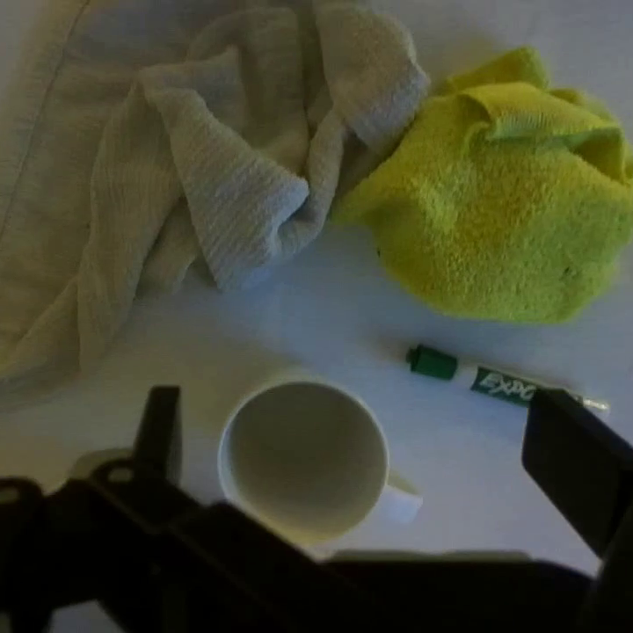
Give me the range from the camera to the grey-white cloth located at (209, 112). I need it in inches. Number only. 14.2
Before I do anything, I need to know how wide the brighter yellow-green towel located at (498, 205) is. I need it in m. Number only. 0.137
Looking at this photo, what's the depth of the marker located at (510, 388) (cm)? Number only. 39.3
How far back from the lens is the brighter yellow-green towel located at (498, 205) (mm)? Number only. 325
